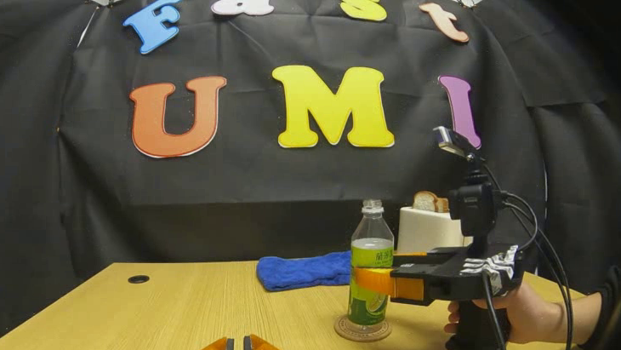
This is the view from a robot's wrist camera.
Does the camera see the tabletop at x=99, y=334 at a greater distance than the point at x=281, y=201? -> No.
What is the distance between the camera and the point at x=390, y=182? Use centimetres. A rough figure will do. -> 78cm.
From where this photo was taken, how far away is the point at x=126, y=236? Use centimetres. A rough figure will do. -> Roughly 66cm.
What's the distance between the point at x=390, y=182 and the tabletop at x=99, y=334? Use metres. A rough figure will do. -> Straight line: 0.80m.
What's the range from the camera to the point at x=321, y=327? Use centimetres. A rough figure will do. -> Around 35cm.
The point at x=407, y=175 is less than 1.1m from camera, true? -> Yes.
